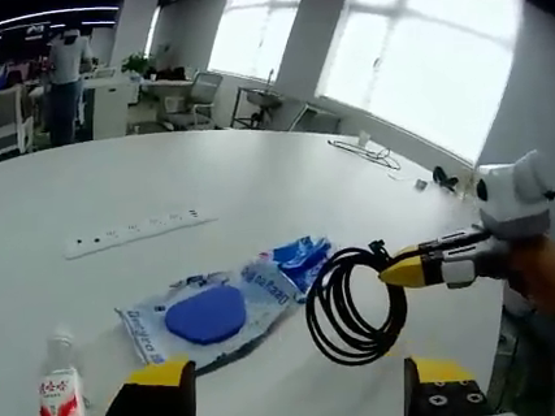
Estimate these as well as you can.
Q1. what's the real distance the spot at pixel (259, 126) to the spot at pixel (328, 157)
[m] Number only.
A1. 2.03

Q2. What's the length of the vector from the spot at pixel (246, 79) to the spot at pixel (141, 98)? [m] Number only.
A2. 2.61

Q3. Relative to the camera, is the spot at pixel (141, 98) nearer than the spot at pixel (380, 196)?
A3. No.

Q4. what depth is the spot at pixel (328, 157) at
[m] Number only.
A4. 1.13

Q5. What's the camera's distance to the spot at pixel (465, 112)? [m] Number only.
A5. 1.76

Q6. How far do you reckon the spot at pixel (465, 112) is from the spot at pixel (276, 39)? [m] Number only.
A6. 2.46

Q7. Is the spot at pixel (276, 39) less than 5.5 meters from the camera?
A7. Yes.

Q8. Looking at this photo, what's the depth of the spot at pixel (246, 79)? [m] Number only.
A8. 3.46

